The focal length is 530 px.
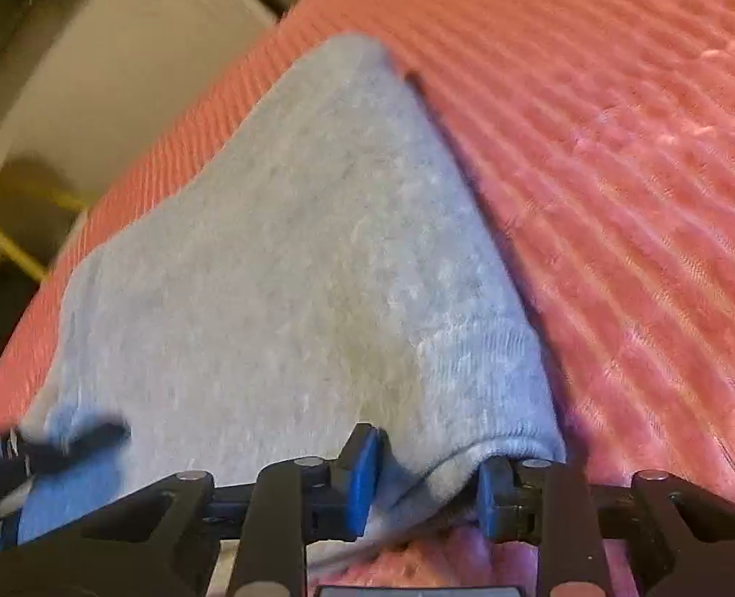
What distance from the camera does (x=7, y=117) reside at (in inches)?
64.78

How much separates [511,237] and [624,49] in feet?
0.355

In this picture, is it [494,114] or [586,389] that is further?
[494,114]

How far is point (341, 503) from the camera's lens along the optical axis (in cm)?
9.3

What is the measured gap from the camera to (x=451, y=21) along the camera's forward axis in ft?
1.000

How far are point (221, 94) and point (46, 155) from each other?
5.604 feet

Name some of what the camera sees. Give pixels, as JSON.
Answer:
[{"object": "pants", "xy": [300, 259]}]

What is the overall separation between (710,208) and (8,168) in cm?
229.3

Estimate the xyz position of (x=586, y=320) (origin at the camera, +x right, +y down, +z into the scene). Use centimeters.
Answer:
(6.4, 0.6, 14.9)

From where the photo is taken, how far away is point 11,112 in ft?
5.379

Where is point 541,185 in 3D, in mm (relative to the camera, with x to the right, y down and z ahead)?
(64, -42, 189)

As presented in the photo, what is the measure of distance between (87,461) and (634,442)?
0.277 metres

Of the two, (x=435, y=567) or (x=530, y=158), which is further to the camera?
(x=530, y=158)

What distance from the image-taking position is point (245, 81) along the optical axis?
0.506 metres

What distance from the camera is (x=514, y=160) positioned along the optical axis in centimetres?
20.5

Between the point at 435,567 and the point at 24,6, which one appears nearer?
the point at 435,567

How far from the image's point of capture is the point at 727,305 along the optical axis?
119mm

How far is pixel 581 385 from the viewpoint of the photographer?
0.459 feet
